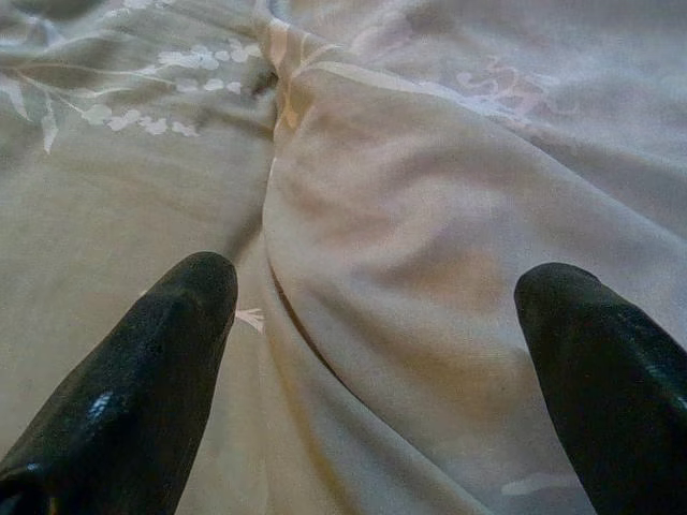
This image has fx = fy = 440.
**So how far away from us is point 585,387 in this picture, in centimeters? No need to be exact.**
The camera is 8 cm from point 585,387.

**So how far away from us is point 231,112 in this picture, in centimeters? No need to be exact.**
The camera is 25 cm from point 231,112.

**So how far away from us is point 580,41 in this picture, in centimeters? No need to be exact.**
The camera is 17 cm from point 580,41.

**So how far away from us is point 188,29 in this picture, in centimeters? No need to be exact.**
The camera is 27 cm from point 188,29.

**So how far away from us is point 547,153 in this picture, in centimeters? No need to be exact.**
The camera is 14 cm from point 547,153.

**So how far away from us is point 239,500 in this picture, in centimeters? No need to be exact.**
The camera is 18 cm from point 239,500.

